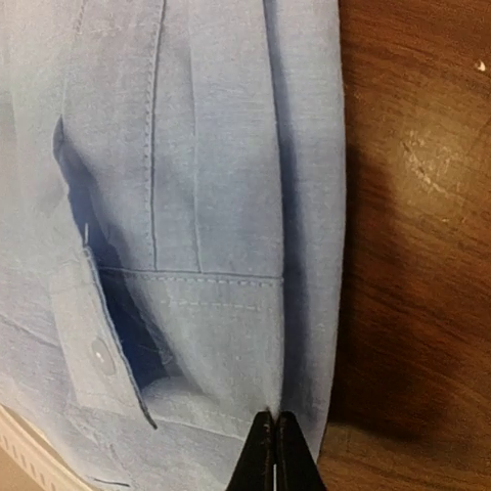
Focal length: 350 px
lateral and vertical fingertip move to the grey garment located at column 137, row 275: 0.043 metres to the left, then 0.036 metres up
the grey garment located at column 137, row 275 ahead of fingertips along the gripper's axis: 0.028 metres
